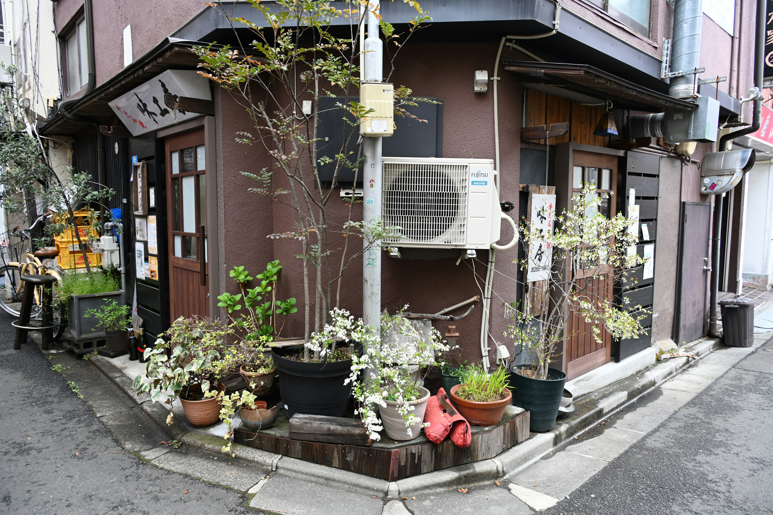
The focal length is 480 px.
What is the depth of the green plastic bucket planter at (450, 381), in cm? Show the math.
Edge pixels: (448, 366), (448, 393)
Actual span ≈ 26.0 cm
Apparent span = 393 − 366 = 27 px
Depth = focal length × actual span / apparent span = 480 × 26.0 / 27 = 462.2 cm
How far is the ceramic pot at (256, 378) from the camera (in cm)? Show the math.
Edge pixels: (239, 371), (276, 371)
Actual span ≈ 33.3 cm
Apparent span = 276 − 239 = 37 px
Depth = focal length × actual span / apparent span = 480 × 33.3 / 37 = 432.0 cm
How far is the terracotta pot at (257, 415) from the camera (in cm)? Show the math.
Edge pixels: (239, 413), (278, 413)
Actual span ≈ 33.5 cm
Apparent span = 278 − 239 = 39 px
Depth = focal length × actual span / apparent span = 480 × 33.5 / 39 = 412.3 cm
